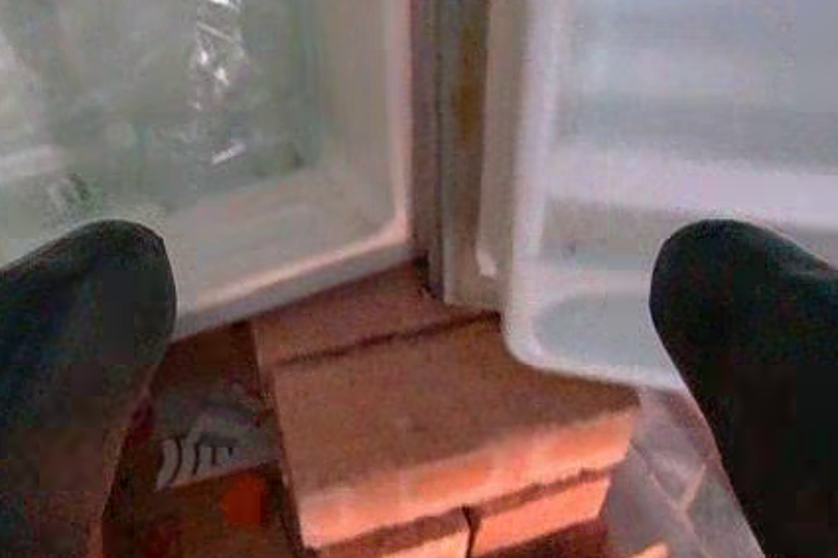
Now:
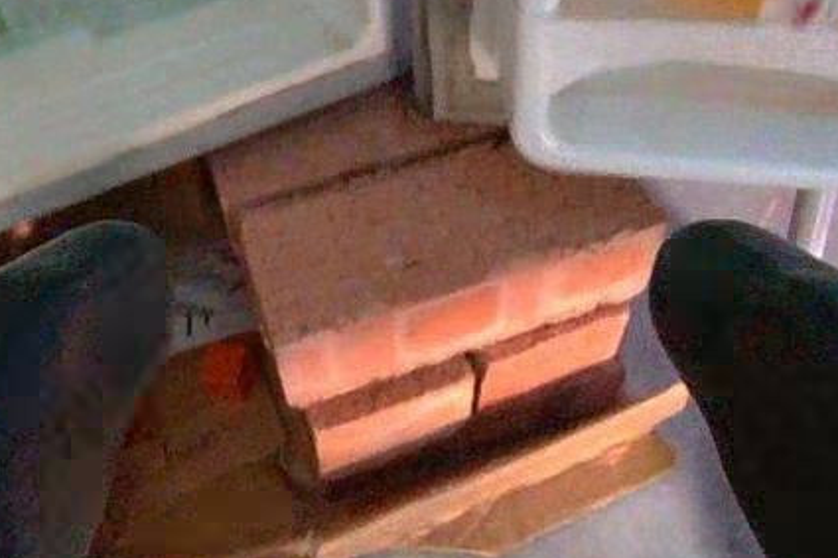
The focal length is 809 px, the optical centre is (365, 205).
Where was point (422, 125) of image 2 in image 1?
[434, 304]
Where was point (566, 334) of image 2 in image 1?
[553, 495]
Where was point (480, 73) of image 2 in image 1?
[483, 272]
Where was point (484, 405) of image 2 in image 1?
[476, 554]
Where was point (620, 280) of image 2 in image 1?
[600, 451]
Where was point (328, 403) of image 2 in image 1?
[338, 545]
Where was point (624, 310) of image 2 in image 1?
[605, 477]
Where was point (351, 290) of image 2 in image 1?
[366, 448]
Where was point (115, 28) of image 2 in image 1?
[179, 203]
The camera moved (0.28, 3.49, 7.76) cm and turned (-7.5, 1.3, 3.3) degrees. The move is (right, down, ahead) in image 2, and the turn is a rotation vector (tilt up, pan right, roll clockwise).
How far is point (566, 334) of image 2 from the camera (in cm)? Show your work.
Match in image 1: (553, 495)
Lens distortion: small
Corrected for the turn = (553, 495) rotated by (7.5, -1.3, -3.3) degrees = (540, 369)
Disparity in y = 369 − 334 = 35 px
Pixels from centre = 369 − 205 = 164 px
Depth = (focal length × move down − pixels from centre × move ahead) ÷ disparity = (809 × 3.49 − 164 × 7.76) ÷ 35 = (2823.41 − 1272.64) ÷ 35 = 1550.77 ÷ 35 = 44.3 cm
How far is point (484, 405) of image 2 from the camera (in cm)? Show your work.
Match in image 1: (476, 554)
Lens distortion: small
Corrected for the turn = (476, 554) rotated by (7.5, -1.3, -3.3) degrees = (469, 428)
Disparity in y = 428 − 405 = 23 px
Pixels from centre = 428 − 205 = 223 px
Depth = (focal length × move down − pixels from centre × move ahead) ÷ disparity = (809 × 3.49 − 223 × 7.76) ÷ 23 = (2823.41 − 1730.48) ÷ 23 = 1092.93 ÷ 23 = 47.5 cm
